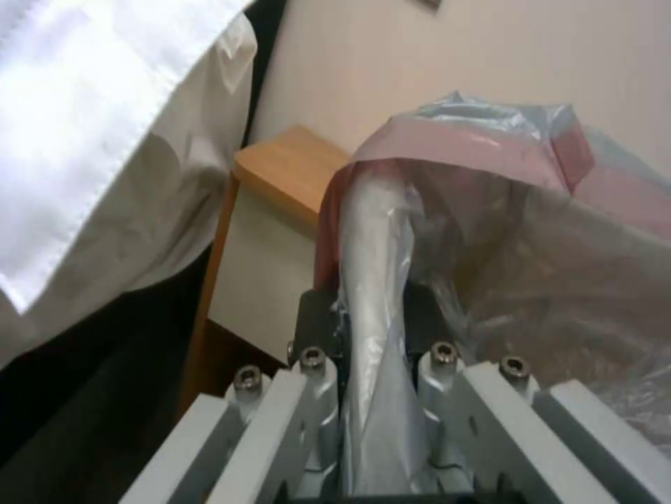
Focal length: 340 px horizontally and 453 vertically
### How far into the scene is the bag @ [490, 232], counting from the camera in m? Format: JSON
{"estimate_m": 0.140}

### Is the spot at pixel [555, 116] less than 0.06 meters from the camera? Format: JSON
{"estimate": false}

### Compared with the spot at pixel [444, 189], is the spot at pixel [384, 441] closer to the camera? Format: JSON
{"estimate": true}

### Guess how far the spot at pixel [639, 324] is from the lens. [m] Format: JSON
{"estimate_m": 0.146}

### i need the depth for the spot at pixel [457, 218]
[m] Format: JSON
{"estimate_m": 0.135}

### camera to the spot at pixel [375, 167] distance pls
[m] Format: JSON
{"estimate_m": 0.122}

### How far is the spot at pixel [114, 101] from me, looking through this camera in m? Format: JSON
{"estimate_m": 0.076}

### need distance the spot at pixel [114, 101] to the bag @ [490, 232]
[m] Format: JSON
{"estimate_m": 0.132}

